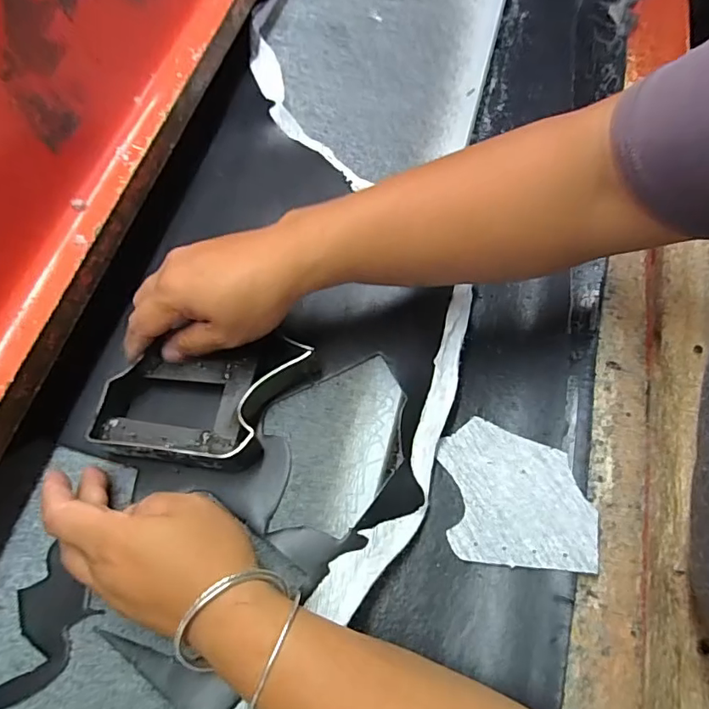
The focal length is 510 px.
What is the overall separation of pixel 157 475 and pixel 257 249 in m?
0.171

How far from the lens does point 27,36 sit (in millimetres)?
334

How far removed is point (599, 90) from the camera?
1.798 feet

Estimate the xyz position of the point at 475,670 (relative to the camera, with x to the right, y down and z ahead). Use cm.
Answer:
(7.9, 20.4, 31.2)

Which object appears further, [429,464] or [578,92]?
[578,92]

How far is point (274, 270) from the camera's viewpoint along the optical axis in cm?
32.9

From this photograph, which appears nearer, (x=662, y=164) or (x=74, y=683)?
(x=662, y=164)

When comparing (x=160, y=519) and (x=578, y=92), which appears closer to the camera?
(x=160, y=519)

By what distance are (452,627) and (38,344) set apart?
32.7 cm

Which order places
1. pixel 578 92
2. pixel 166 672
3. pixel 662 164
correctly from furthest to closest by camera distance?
pixel 578 92 → pixel 166 672 → pixel 662 164

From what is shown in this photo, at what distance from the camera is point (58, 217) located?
14.73 inches

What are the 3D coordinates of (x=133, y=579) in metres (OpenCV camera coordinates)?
(-0.114, 0.119, 0.272)

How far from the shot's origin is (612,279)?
17.12 inches

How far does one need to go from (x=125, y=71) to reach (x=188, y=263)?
0.611 ft

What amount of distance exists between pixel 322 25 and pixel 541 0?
0.900ft

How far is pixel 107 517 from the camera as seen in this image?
28.9 centimetres

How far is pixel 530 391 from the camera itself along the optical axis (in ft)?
1.317

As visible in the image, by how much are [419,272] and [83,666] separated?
319 mm

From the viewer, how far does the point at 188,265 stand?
337mm

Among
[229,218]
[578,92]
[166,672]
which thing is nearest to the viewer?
[166,672]

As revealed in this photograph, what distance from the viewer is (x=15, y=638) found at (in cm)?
32.2

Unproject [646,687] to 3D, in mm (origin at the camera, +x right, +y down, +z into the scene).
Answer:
(180, 205, 288)

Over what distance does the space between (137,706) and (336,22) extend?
65.3 centimetres
